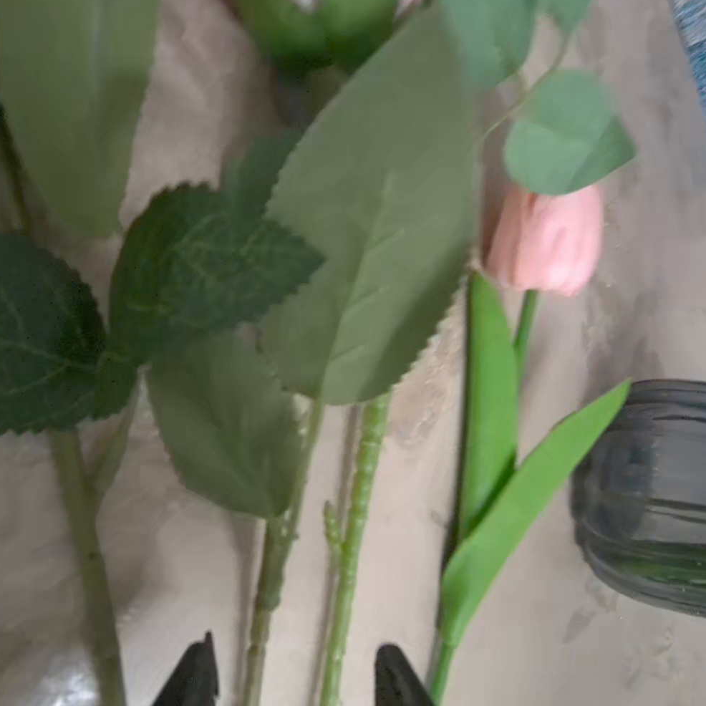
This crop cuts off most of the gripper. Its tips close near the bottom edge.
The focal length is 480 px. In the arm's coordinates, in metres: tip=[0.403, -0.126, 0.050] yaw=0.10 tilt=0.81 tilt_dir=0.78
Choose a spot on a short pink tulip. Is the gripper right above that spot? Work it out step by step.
Short pink tulip: pixel (548, 240)
Going straight down, the gripper lands at: (228, 623)
Error right in the picture ~ 0.097 m
Error up in the picture ~ 0.099 m
Picture right, in the arm's axes = (cos(yaw), sin(yaw)) = (cos(0.10), sin(0.10)) = (0.995, 0.100)
Picture up, in the arm's axes = (-sin(yaw), cos(yaw)) = (-0.100, 0.995)
Move = error right * picture right + error up * picture up = 0.097 * (0.995, 0.100) + 0.099 * (-0.100, 0.995) = (0.087, 0.108) m
Goal = tip + move = (0.403, -0.126) + (0.087, 0.108) = (0.490, -0.018) m
Length of the move = sqrt(0.087**2 + 0.108**2) = 0.139 m
Lined up (within 0.02 m)? 0.139 >= 0.02, so no
